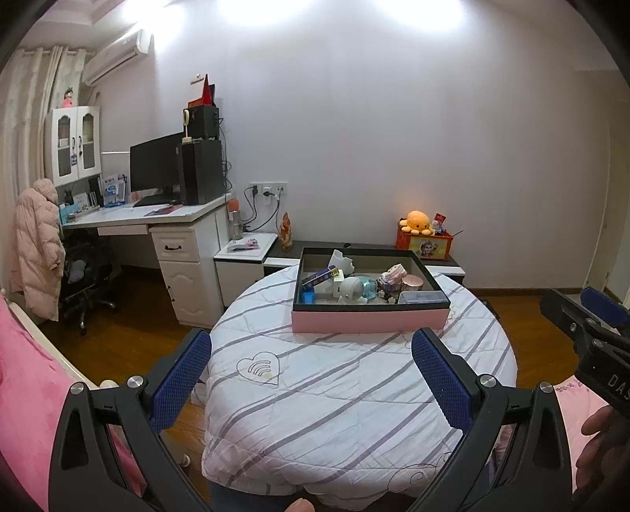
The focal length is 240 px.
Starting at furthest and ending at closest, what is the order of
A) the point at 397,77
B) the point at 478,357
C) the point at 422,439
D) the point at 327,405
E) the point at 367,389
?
1. the point at 397,77
2. the point at 478,357
3. the point at 367,389
4. the point at 327,405
5. the point at 422,439

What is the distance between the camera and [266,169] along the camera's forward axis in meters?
1.474

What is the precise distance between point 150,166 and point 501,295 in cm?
300.5

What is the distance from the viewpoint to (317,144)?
54.20 inches

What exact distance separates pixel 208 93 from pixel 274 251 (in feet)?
3.515

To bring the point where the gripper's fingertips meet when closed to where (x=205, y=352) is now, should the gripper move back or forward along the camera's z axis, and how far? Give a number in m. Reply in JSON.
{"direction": "back", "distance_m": 0.032}

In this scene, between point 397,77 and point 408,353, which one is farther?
point 397,77

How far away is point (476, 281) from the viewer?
5.338 feet

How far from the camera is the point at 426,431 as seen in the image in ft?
0.714

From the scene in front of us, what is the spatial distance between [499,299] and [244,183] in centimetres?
224.0

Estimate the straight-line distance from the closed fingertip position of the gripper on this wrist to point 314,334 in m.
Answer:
0.285

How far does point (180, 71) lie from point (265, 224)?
138.2 cm

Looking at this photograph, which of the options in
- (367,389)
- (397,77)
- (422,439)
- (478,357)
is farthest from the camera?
(397,77)

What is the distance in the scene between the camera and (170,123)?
1376 mm

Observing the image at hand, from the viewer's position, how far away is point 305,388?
0.295 m

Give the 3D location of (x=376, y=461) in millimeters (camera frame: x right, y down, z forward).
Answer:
(75, 225, 192)

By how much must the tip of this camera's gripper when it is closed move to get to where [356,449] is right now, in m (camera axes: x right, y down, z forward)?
(0.055, 0.182, 0.079)

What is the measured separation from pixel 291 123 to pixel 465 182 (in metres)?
1.220

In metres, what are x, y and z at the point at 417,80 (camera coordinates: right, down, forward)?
(0.685, -1.128, 1.114)

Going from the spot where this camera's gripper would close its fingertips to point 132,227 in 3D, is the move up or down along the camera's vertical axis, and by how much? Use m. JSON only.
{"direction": "up", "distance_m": 0.218}

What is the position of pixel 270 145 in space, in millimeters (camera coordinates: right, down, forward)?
(-244, -721, 1403)

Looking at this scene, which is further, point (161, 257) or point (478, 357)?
point (161, 257)

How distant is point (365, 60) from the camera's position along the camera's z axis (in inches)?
43.42

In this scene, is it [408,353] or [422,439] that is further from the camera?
[408,353]

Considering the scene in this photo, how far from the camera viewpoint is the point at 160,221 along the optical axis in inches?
43.21

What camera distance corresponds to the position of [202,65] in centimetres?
117.5

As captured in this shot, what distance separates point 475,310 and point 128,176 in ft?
7.806
